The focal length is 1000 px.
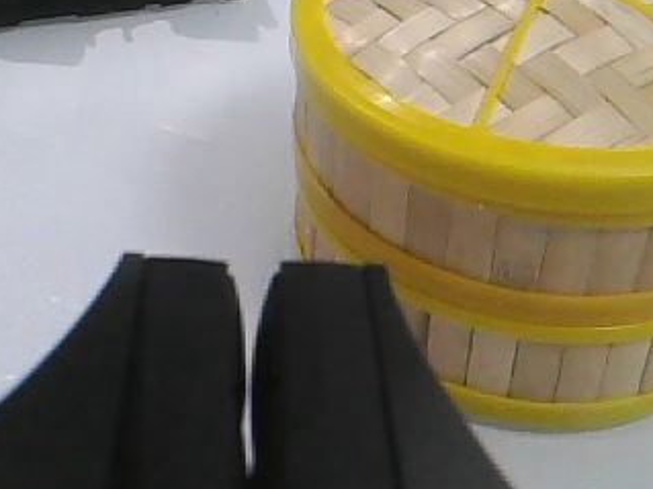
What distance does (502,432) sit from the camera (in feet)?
1.460

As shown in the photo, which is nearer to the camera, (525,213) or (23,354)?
(525,213)

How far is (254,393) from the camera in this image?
102 mm

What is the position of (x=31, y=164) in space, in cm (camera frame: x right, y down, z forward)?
(-16.7, -4.4, 56.0)

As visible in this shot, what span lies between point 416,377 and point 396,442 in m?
0.010

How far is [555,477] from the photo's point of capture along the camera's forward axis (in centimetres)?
43.0

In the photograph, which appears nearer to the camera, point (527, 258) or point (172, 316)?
point (172, 316)

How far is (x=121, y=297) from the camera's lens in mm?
102

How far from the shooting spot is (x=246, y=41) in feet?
2.153

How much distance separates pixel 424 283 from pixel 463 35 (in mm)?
100

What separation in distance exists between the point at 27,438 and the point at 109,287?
2.6 cm

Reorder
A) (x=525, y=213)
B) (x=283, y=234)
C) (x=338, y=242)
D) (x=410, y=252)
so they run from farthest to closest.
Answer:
(x=283, y=234) → (x=338, y=242) → (x=410, y=252) → (x=525, y=213)

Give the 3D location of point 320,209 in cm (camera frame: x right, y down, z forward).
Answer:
(-0.3, -1.5, 44.3)

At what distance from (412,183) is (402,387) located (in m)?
0.291

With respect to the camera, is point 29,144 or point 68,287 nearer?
point 68,287

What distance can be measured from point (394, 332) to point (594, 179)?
0.878ft

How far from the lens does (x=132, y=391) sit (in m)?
0.089

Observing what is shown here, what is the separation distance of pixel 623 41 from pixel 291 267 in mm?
311

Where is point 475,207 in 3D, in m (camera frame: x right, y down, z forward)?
(0.054, -0.014, 0.372)

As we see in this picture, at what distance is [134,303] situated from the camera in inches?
3.98

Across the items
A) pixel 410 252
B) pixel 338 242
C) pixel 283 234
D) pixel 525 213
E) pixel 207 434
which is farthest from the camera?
pixel 283 234

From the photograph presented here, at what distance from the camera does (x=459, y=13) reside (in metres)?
0.400

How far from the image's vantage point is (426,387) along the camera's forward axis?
0.306ft
